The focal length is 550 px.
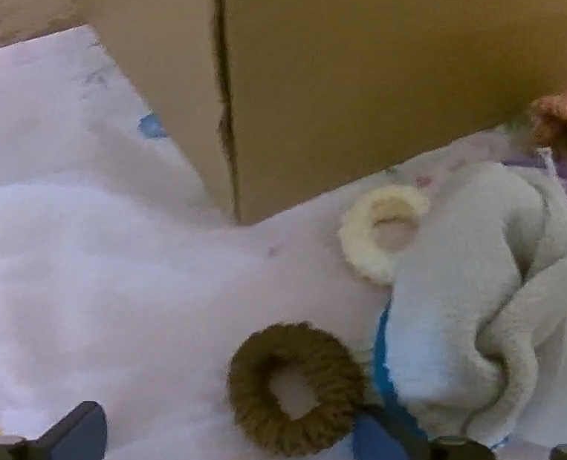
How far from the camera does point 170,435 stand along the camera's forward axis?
0.502ft

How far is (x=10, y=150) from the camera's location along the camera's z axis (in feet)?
0.782

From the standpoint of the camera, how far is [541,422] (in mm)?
131

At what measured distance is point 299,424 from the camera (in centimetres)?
14.5

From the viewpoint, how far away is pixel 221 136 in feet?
0.584

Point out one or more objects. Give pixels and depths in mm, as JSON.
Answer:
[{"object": "cream scrunchie", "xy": [383, 236], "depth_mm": 200}, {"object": "rolled grey-white sock", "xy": [499, 317], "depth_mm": 120}, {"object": "brown scrunchie", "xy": [294, 388], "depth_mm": 162}, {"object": "open cardboard box", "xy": [387, 28], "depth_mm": 174}]

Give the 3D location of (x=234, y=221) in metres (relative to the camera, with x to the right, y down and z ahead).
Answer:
(-0.018, -0.003, 0.209)

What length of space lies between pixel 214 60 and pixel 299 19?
0.091 ft

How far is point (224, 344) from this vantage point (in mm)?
175

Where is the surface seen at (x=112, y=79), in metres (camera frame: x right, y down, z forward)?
(-0.089, -0.082, 0.279)

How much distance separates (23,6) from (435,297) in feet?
1.279

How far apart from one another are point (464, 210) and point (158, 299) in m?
0.106

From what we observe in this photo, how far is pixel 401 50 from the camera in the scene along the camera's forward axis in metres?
0.185

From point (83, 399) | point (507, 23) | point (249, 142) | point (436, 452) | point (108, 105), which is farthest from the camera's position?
point (108, 105)

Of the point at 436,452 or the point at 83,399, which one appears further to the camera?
the point at 83,399

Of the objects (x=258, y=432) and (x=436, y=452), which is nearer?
(x=436, y=452)

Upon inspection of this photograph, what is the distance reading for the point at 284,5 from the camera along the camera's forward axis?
5.87 inches

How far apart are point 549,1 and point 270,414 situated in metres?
0.201
